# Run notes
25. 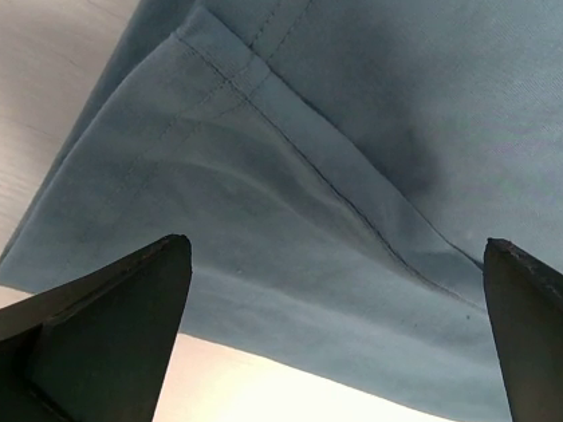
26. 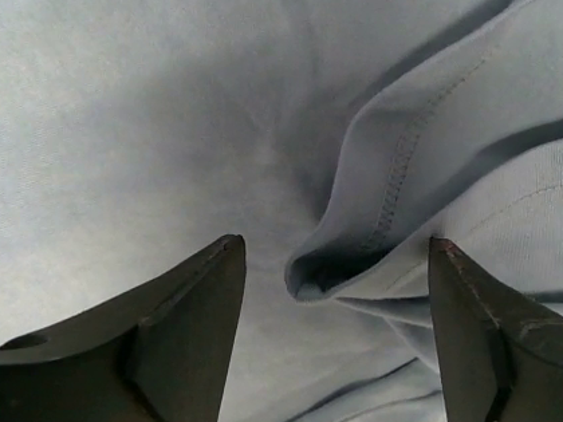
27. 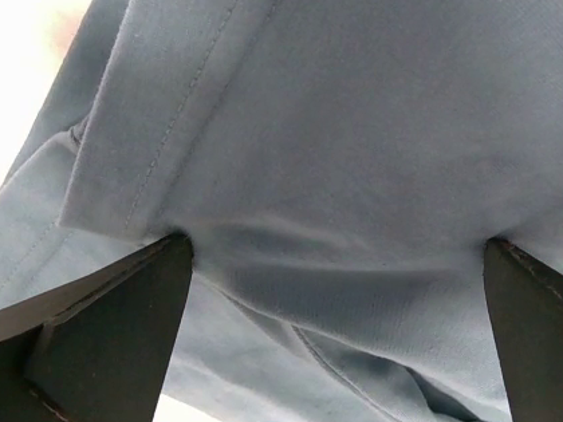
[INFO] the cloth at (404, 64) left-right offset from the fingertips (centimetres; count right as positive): 1.6
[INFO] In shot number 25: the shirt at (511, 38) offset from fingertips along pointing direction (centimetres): 3.9
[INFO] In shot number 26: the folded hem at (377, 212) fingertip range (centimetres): 1.6
